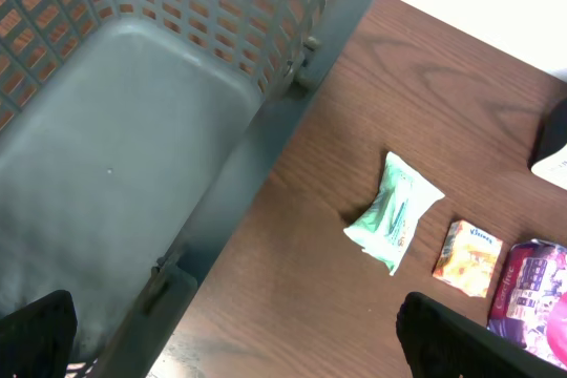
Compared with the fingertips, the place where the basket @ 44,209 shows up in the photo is higher.
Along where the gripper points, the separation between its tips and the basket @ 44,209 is 25 centimeters.
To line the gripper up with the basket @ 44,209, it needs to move 21 centimeters to the left.
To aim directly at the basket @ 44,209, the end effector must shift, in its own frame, down.
